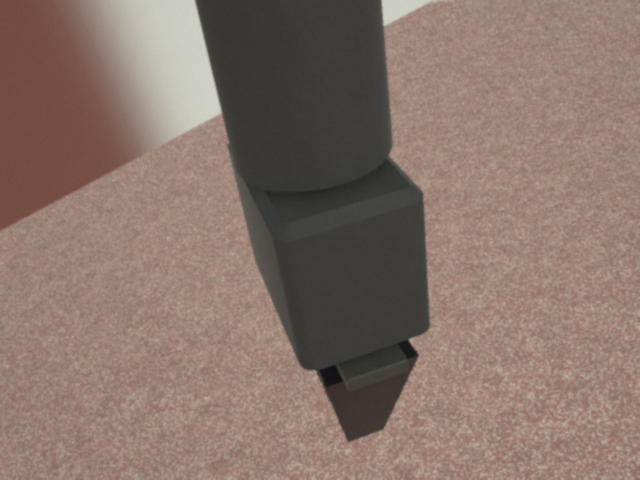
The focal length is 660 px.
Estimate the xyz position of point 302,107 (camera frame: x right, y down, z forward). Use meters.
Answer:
(-0.005, -0.037, 0.182)

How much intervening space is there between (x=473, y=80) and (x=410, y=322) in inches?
139.59

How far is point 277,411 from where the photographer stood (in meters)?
1.79

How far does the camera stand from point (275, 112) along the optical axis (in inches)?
7.25

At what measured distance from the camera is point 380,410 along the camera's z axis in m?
0.27

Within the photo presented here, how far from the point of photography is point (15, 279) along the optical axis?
300.4cm

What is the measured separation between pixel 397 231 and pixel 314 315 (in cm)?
3.7

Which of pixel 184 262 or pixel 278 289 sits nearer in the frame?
pixel 278 289

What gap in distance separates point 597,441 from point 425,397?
1.375 ft

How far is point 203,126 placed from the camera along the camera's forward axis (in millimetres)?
4208

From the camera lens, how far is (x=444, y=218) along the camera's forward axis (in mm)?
2416

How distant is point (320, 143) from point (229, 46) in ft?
0.12

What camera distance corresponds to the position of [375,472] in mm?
1530

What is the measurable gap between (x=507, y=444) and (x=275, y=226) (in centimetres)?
145.0

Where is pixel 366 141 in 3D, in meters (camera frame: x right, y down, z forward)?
(0.014, -0.029, 0.196)

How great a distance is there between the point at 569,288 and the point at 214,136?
2.59m

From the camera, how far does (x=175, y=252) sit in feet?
9.15

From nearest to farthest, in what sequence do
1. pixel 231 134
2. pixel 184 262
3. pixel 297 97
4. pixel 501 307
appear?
1. pixel 297 97
2. pixel 231 134
3. pixel 501 307
4. pixel 184 262

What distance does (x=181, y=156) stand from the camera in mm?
3827

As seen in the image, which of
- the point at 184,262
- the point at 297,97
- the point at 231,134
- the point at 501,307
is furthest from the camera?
the point at 184,262

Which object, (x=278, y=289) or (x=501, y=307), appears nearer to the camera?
(x=278, y=289)

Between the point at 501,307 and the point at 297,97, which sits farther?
the point at 501,307

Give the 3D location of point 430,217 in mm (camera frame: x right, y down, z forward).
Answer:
(410, -83, 2450)
